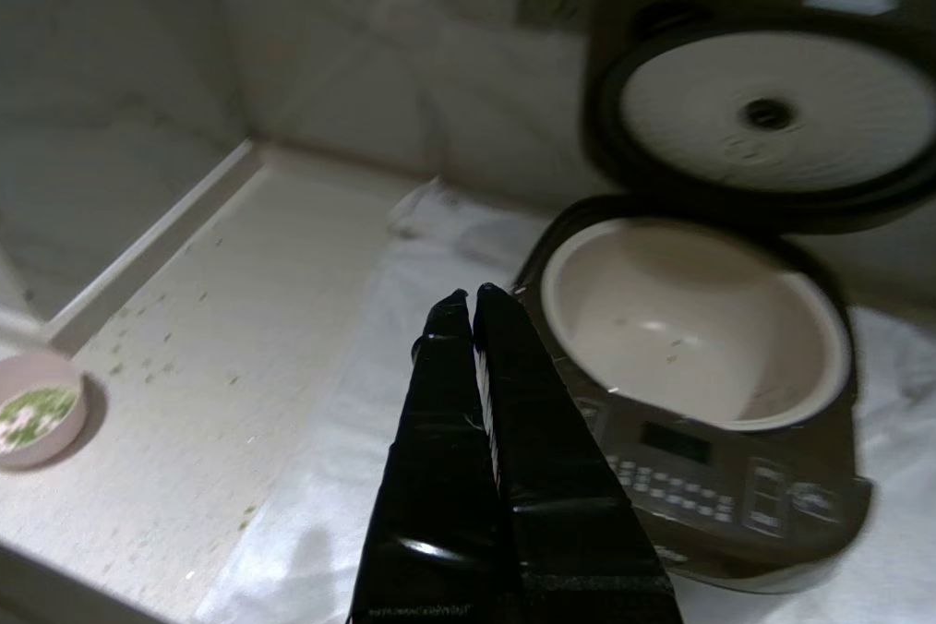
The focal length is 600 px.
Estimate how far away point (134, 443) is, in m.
0.59
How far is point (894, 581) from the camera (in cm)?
50.8
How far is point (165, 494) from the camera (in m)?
0.56
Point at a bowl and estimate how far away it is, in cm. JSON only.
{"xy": [698, 326], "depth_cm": 62.6}
